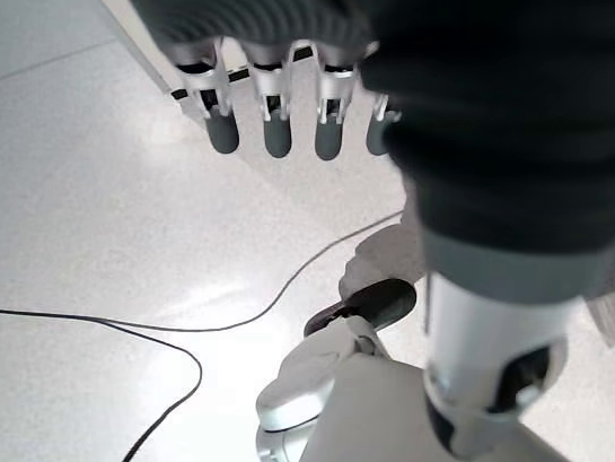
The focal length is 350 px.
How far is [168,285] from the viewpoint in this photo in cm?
61.0

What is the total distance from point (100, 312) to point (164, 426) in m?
0.23

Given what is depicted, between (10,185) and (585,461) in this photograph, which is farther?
(10,185)

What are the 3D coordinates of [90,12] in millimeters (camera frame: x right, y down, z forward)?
(-440, -436, 762)

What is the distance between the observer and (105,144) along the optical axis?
0.69 m

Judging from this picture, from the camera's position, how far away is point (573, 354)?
51.4cm

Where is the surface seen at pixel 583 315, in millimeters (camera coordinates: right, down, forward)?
(422, 131, 529)

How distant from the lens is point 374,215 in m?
0.61

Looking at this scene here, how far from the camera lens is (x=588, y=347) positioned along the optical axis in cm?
51.3

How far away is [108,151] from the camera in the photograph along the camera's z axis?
0.69m

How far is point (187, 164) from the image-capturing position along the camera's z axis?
665mm

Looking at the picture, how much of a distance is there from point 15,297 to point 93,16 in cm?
57.8

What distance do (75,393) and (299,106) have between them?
0.65m

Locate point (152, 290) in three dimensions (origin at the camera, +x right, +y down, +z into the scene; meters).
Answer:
(-0.276, 0.108, 0.609)

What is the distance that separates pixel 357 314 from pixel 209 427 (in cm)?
30.7

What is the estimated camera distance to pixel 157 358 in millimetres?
578

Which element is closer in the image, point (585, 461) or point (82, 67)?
point (585, 461)

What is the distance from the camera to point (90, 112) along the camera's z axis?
27.93 inches

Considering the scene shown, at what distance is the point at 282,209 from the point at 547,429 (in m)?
0.54

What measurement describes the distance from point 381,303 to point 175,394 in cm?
38.1
